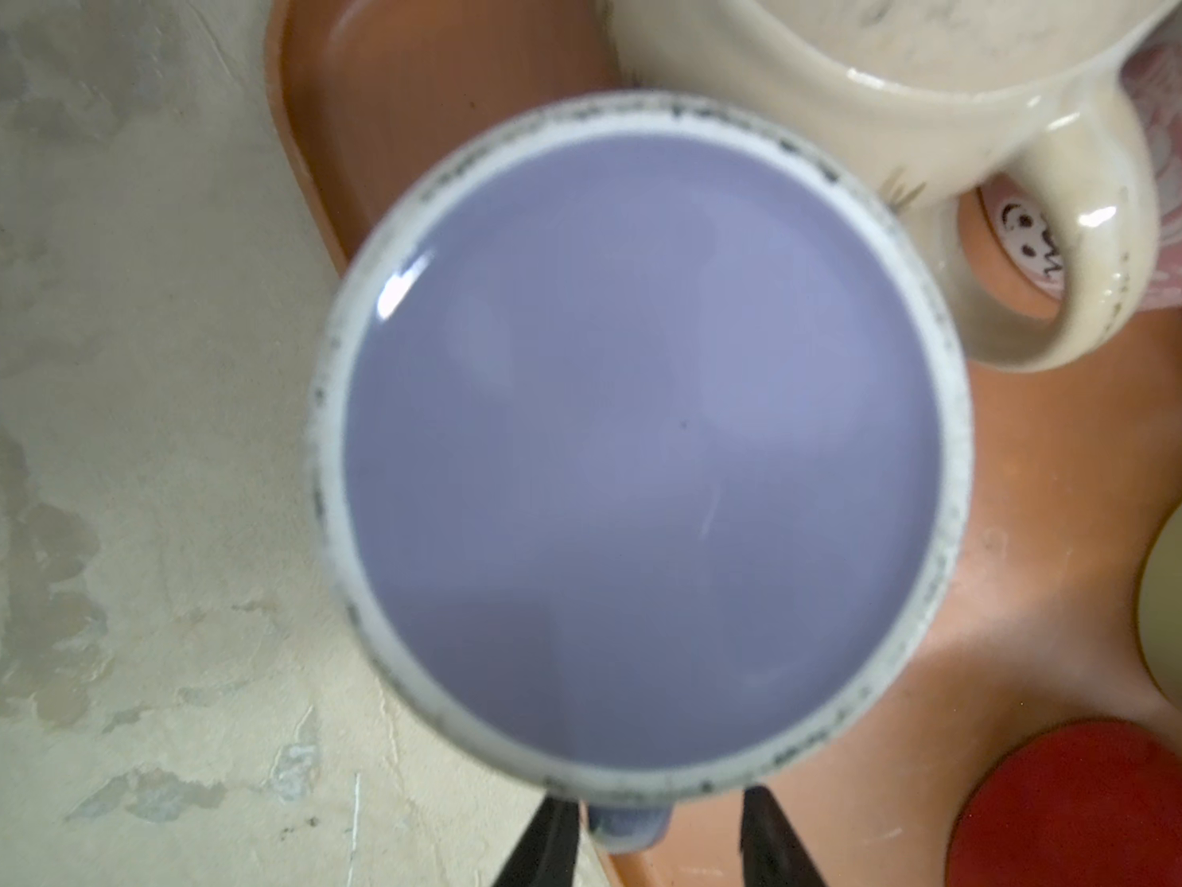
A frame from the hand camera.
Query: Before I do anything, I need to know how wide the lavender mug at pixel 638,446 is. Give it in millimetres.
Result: Somewhere near 72 millimetres.
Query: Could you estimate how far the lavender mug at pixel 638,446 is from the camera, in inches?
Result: About 2.3 inches from the camera.
